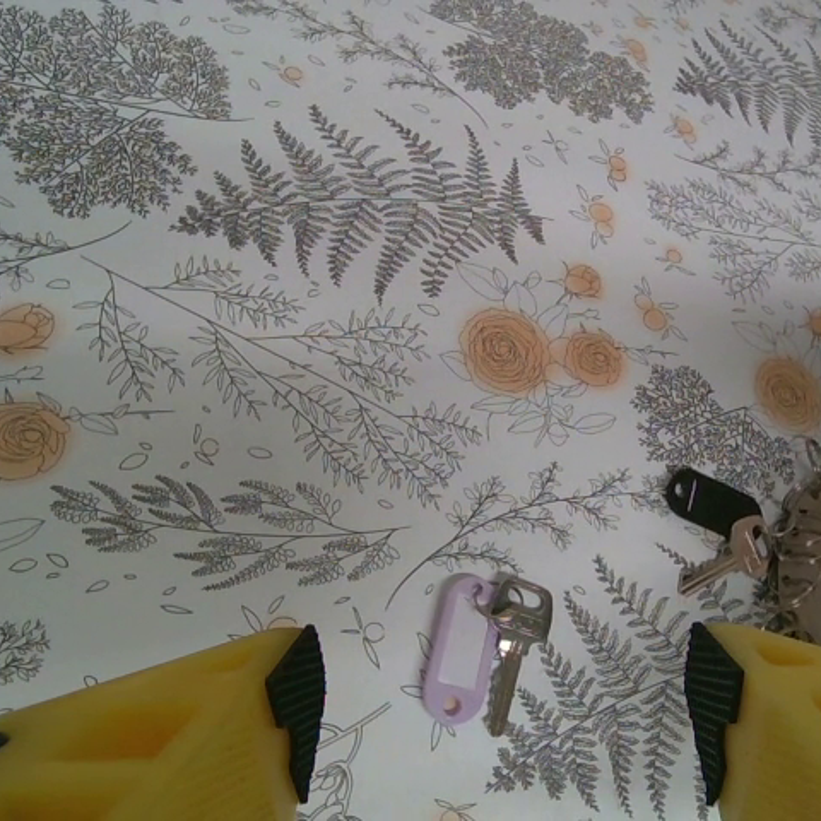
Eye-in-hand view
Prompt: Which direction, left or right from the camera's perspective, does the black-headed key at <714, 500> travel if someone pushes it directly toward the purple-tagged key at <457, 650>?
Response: left

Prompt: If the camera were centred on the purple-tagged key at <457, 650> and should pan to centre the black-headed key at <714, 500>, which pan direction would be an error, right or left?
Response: left

